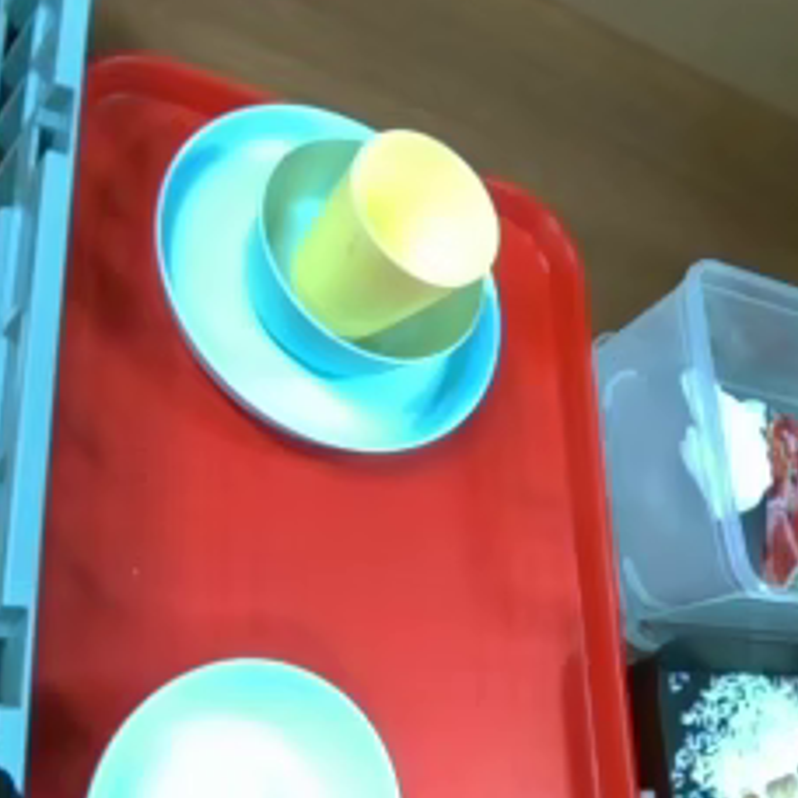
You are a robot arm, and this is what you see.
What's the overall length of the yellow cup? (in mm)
approximately 94 mm
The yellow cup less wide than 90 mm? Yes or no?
yes
